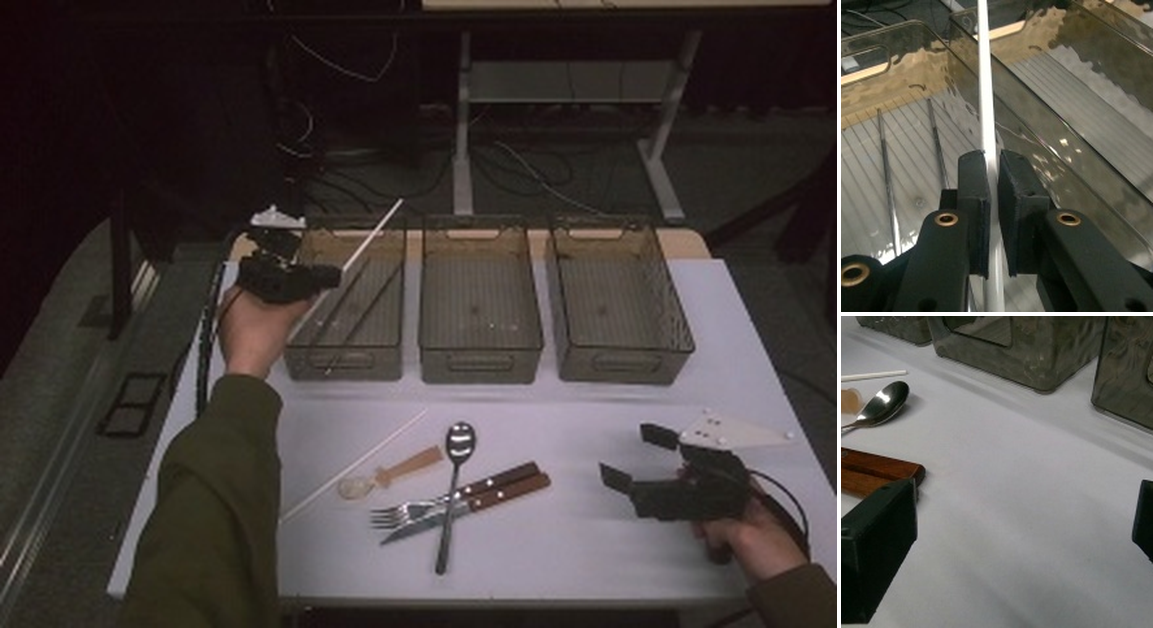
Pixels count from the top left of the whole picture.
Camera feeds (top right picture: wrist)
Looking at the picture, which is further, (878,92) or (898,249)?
(878,92)

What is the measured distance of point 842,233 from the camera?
7.96 inches

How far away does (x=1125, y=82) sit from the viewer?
1.070 feet

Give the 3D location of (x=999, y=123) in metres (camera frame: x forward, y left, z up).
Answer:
(0.228, -0.001, 0.027)

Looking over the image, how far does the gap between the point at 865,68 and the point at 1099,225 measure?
0.764 feet

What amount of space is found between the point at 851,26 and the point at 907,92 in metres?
1.39

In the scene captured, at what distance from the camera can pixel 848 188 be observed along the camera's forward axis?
22.2cm

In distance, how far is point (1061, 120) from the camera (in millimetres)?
211

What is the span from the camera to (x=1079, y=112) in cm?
33.5

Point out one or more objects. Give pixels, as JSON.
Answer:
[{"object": "white chopstick", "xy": [987, 98]}]

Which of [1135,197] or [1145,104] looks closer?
[1135,197]

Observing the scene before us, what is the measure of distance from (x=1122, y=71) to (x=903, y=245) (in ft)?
0.94

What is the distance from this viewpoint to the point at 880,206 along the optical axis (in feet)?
0.72

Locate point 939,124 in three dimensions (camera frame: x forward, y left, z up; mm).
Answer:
(279, 59, 32)

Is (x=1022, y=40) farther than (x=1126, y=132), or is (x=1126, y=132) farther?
(x=1022, y=40)

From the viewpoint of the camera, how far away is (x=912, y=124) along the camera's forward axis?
27.2 cm

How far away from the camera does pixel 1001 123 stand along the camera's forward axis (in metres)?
0.23

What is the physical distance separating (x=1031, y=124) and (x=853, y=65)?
166 mm
